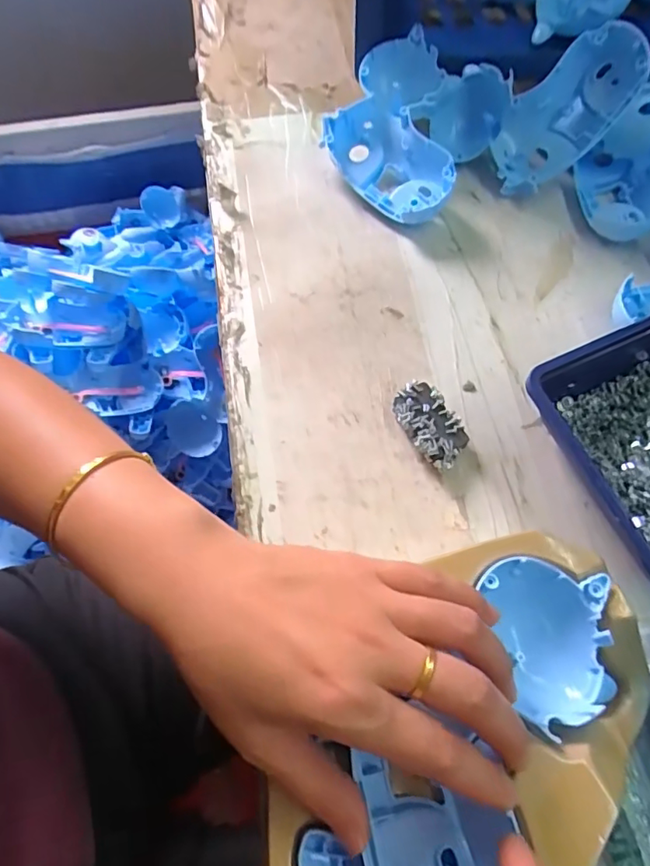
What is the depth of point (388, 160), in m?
0.41
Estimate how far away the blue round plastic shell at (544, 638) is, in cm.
25.1
